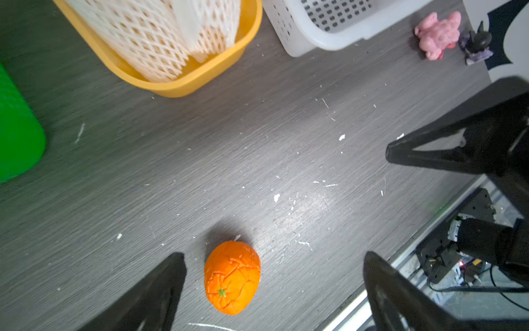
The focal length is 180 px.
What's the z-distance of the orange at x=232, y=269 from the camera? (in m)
I'd estimate 0.188 meters.

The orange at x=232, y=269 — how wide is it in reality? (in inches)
It measures about 2.3 inches.

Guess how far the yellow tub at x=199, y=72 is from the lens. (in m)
The yellow tub at x=199, y=72 sits about 0.175 meters away.

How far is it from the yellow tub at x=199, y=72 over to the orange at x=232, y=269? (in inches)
About 7.3 inches.

